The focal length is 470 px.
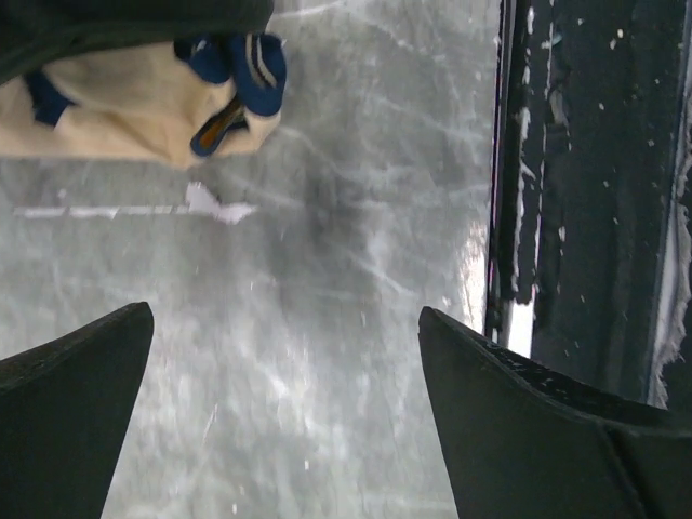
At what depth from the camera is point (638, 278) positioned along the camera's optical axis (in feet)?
0.688

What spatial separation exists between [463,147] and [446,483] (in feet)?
0.514

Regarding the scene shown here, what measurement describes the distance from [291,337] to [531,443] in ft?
0.484

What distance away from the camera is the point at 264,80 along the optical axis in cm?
17.2

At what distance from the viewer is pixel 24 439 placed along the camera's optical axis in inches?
3.03

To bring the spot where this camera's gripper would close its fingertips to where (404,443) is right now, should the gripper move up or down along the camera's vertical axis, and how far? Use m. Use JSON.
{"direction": "down", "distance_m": 0.069}

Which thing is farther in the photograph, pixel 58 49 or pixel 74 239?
pixel 74 239

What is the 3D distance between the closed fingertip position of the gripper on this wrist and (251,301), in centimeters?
6.9

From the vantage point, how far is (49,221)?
0.675ft

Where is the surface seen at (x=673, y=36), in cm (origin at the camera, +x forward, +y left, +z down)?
(19.6, -12.8, -8.8)

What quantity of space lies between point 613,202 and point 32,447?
219 millimetres

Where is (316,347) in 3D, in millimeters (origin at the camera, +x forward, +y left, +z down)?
(216, 14, 41)

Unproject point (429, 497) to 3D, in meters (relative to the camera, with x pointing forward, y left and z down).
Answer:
(0.228, -0.040, 0.115)

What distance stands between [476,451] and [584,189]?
14.4 centimetres

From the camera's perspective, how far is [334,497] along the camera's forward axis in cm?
22.7

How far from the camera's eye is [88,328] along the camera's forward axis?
0.111m

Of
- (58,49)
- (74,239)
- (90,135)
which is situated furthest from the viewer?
(74,239)

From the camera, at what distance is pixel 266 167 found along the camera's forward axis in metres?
0.204

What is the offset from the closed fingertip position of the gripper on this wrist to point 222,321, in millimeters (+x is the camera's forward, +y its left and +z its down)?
(66, 38, 11)

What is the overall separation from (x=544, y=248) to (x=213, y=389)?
16.4 cm

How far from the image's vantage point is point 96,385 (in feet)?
0.345

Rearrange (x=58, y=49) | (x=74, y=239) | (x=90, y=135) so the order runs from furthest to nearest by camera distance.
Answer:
(x=74, y=239)
(x=90, y=135)
(x=58, y=49)

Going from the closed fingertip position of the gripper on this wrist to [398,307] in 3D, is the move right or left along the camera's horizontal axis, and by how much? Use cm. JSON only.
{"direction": "right", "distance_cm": 4.3}

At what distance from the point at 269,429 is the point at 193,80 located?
16.1cm

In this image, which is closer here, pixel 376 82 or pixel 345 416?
pixel 376 82

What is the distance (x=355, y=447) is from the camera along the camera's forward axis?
22.4cm
